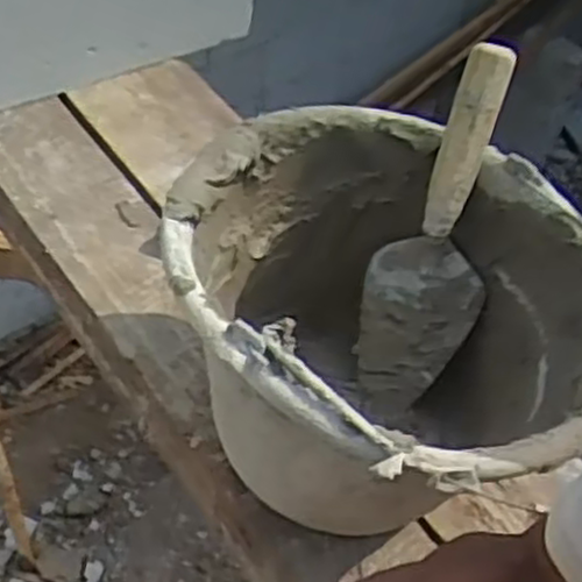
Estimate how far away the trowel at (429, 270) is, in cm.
63.8
